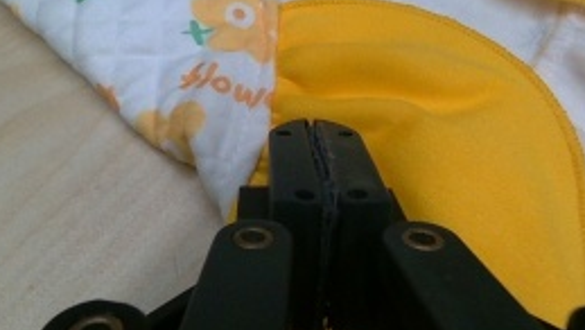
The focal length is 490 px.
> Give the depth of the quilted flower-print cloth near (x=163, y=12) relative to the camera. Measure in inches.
5.4
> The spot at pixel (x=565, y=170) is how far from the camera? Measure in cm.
10.6
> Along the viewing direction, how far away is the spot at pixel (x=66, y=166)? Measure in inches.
4.7
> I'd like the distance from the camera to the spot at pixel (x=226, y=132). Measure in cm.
10.7
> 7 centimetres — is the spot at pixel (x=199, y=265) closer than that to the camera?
no
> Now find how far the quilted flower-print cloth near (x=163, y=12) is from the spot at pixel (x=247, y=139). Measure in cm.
5.8
